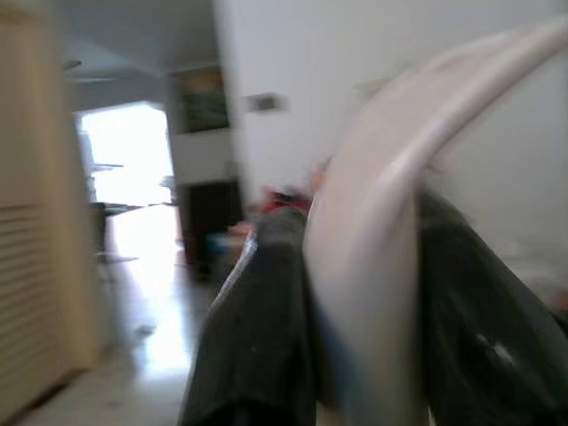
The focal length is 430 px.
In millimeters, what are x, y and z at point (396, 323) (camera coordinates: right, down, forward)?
(17, 17, 65)

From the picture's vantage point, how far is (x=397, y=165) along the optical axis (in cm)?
6.0

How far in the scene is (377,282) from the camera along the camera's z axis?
0.06 meters

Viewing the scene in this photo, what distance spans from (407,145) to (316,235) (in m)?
0.02

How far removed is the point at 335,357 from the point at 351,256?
1.8cm

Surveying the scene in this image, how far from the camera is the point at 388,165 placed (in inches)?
2.40

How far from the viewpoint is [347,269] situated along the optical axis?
0.06m

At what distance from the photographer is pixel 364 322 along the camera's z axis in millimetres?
64

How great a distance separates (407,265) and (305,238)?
17mm

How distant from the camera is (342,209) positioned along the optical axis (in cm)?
6.4

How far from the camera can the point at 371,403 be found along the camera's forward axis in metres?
0.07

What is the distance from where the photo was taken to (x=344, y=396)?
7.0 cm

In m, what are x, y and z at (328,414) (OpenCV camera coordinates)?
(0.008, 0.034, 0.072)

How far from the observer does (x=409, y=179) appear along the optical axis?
0.197 ft

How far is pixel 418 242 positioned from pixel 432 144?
1.5 cm

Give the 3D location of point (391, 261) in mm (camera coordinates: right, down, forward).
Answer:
(16, 7, 61)

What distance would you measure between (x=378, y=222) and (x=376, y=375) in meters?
0.03
